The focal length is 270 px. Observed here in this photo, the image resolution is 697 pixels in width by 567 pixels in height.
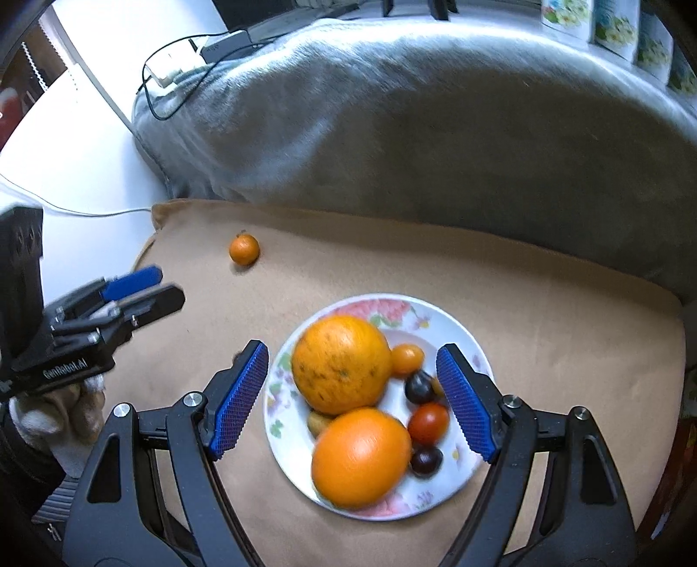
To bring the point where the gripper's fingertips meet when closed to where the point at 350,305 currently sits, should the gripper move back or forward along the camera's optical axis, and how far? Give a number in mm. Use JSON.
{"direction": "forward", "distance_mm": 92}

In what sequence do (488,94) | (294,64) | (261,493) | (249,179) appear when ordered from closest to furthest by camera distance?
1. (488,94)
2. (294,64)
3. (261,493)
4. (249,179)

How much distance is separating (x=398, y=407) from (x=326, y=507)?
0.10m

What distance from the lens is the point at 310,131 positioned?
0.618 ft

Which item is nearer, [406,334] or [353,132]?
[353,132]

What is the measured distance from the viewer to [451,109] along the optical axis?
0.13m

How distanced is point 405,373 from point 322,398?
6.7 cm

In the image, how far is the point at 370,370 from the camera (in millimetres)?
170

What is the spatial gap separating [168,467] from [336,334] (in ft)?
0.97

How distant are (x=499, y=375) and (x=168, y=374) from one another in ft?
1.22

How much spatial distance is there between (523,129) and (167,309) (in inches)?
9.83

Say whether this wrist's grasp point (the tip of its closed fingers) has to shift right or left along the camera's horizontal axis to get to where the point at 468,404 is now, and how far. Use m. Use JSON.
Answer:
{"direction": "right", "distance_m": 0.039}

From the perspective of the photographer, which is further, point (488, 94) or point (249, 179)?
point (249, 179)

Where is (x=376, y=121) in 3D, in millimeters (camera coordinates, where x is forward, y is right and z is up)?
(159, 16, 104)

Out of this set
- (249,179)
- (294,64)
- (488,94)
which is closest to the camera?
(488,94)

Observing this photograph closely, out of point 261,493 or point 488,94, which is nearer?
point 488,94

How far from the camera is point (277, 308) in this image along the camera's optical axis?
27.3 cm

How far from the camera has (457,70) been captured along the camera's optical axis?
0.361 feet

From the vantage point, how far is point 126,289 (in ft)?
0.55

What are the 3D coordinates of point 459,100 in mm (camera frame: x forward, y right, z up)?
(125, 63, 105)

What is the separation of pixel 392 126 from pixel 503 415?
0.17 m

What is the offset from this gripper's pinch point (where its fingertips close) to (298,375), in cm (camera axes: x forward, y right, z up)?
(4.9, -4.0, -3.2)

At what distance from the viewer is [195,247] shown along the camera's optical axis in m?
0.36

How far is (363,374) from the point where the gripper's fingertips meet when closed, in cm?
4.7

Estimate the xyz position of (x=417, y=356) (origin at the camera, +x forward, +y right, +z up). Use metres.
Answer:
(0.195, 0.049, -0.060)

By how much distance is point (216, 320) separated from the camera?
29.0cm

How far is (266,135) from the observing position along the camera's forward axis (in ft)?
0.70
